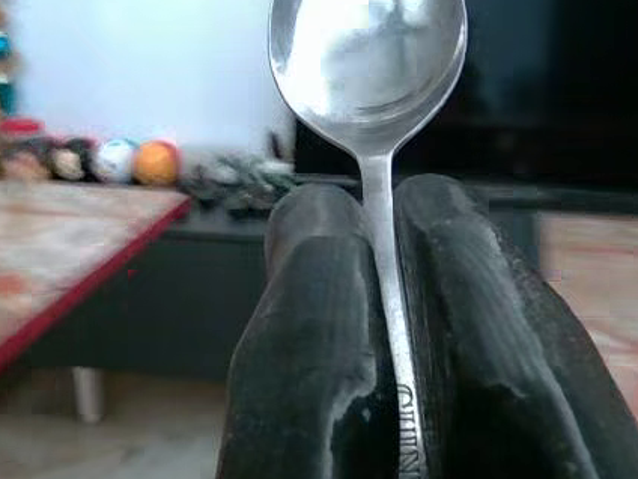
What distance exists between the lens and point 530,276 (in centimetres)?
7.0

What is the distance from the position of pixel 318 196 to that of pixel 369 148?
0.020 m

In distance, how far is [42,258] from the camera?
2.002 ft

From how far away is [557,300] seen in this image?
6.9 centimetres

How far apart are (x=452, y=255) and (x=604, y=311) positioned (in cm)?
54.1

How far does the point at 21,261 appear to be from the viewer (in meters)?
0.597

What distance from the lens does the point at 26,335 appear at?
470 mm

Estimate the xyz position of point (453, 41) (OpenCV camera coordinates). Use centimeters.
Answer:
(2.5, -3.7, 11.5)

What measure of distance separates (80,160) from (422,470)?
137.1 cm

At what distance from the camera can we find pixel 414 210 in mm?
94

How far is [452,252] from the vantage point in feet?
0.235

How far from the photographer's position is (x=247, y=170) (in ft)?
4.358

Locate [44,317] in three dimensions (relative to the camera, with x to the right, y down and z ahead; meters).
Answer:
(-0.225, 0.063, 0.496)

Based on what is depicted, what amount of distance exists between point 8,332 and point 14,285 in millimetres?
92

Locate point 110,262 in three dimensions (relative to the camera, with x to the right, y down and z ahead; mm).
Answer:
(-212, 24, 618)

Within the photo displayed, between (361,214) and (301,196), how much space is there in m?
0.010

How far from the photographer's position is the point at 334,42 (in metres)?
0.116
